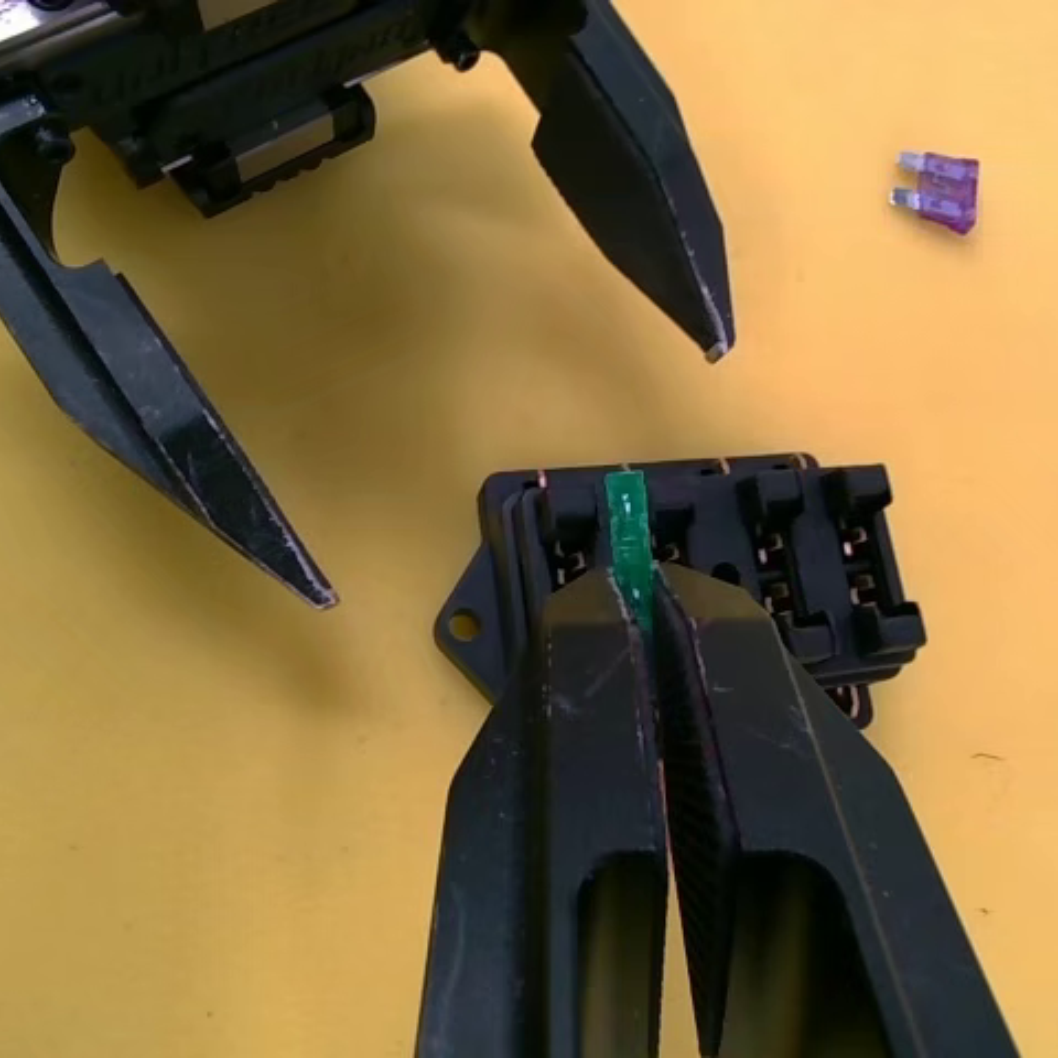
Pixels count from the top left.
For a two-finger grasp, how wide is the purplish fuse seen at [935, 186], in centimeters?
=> About 1.8 centimeters
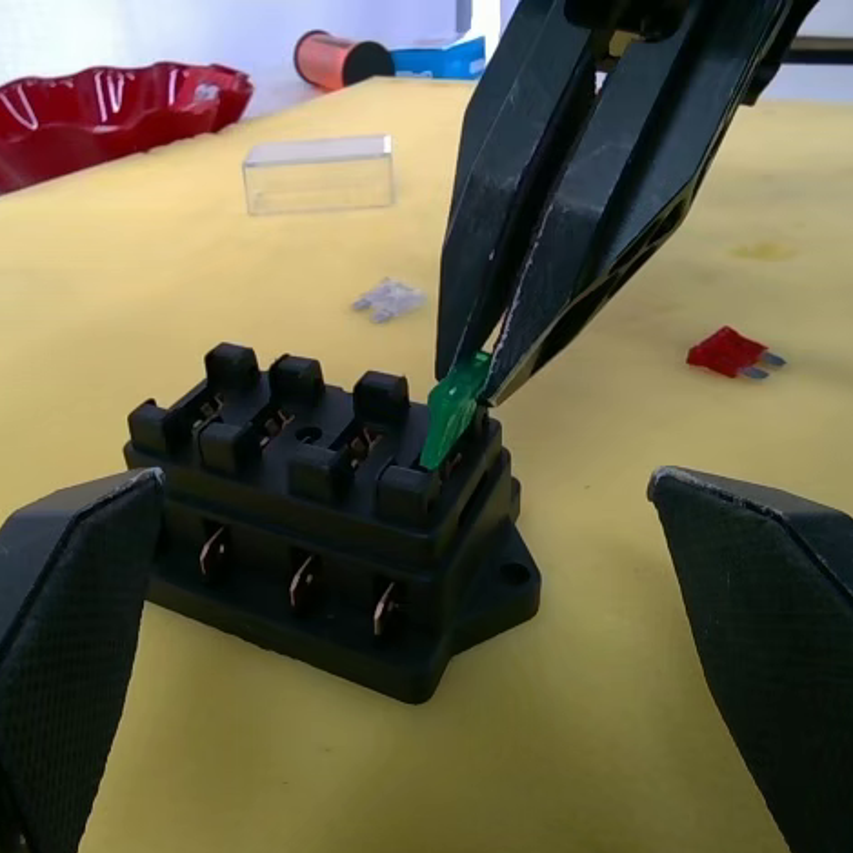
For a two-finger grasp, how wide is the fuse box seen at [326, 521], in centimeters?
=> About 5.3 centimeters
